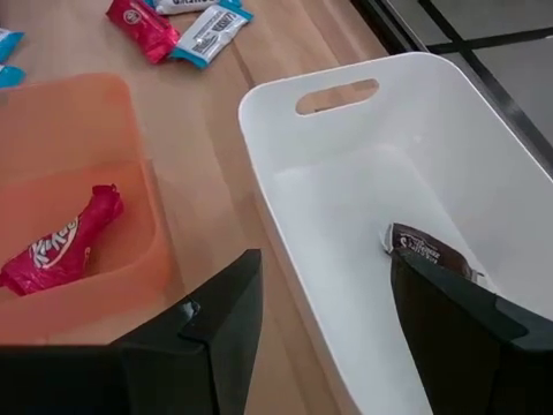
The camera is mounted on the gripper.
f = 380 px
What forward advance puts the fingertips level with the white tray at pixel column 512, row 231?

It's 103 mm.

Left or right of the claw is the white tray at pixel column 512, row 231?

For the white tray at pixel column 512, row 231, it's right.

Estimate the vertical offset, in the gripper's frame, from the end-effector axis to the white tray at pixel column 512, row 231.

Go 35 mm down.

